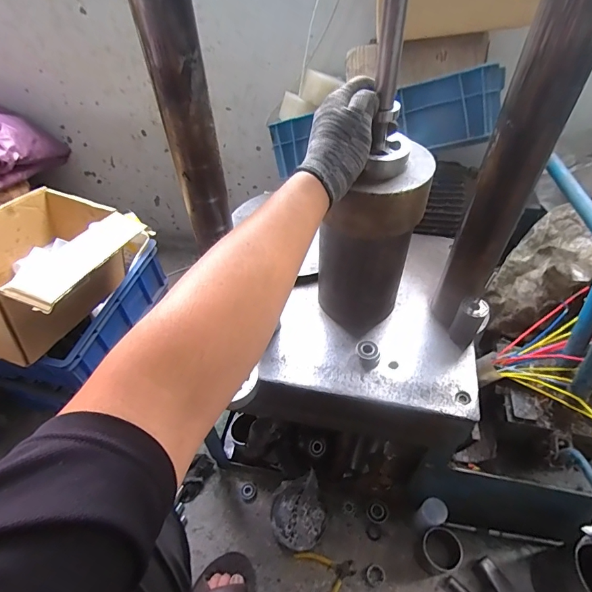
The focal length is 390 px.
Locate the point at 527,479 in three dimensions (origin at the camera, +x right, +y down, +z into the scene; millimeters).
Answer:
(387, 307, 653)

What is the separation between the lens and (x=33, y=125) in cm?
123.4

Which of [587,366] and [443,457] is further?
[443,457]

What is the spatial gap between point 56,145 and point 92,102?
0.187 meters

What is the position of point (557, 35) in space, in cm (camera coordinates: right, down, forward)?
(23.2, -23.0, 34.6)

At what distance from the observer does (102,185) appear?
4.392 ft

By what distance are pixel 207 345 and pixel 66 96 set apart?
121.8 cm

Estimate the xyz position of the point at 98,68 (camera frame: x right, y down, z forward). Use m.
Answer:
(-0.528, -0.609, 1.045)

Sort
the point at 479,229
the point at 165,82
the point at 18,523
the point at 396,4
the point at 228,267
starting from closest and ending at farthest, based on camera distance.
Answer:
1. the point at 18,523
2. the point at 228,267
3. the point at 396,4
4. the point at 165,82
5. the point at 479,229

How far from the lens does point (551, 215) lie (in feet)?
2.455

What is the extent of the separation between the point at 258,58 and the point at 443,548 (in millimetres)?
1182

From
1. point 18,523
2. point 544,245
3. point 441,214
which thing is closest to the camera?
point 18,523

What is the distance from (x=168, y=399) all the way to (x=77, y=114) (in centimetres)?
125.3

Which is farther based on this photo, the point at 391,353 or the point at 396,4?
the point at 391,353

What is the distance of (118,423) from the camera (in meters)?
0.233

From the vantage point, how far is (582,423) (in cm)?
60.0

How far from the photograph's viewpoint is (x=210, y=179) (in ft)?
1.802

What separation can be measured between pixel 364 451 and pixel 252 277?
2.265 feet

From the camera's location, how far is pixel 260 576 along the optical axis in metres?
0.778

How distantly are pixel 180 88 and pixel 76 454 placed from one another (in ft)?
1.324

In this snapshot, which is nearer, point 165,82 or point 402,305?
point 165,82

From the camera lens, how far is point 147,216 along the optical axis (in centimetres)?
143.5

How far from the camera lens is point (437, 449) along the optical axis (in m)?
0.624
